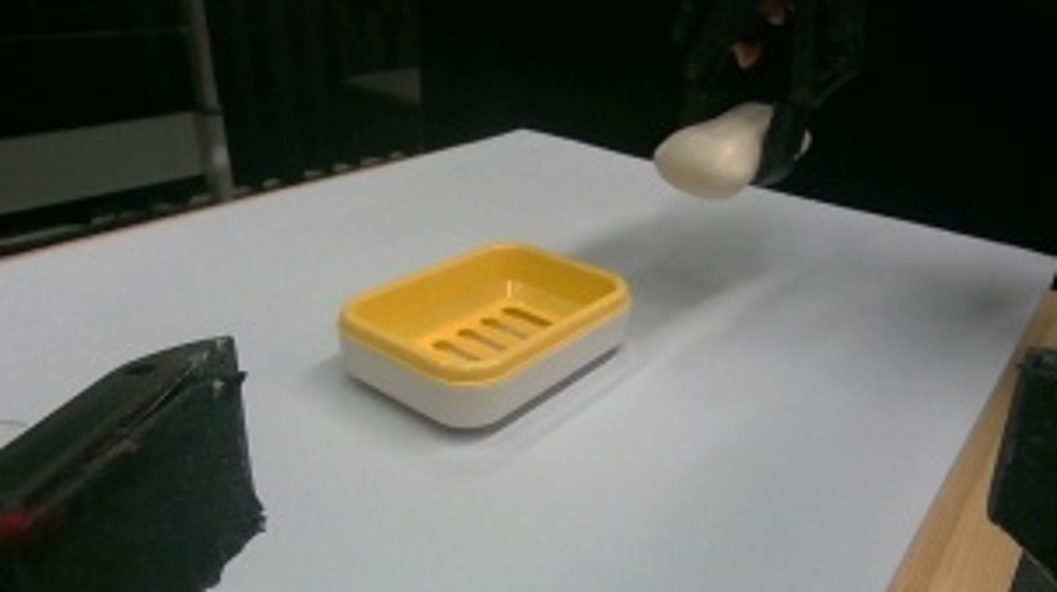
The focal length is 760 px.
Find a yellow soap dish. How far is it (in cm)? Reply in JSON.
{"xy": [474, 334], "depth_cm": 38.5}
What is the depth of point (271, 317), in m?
0.42
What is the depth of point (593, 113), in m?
0.96
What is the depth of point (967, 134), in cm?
71.8
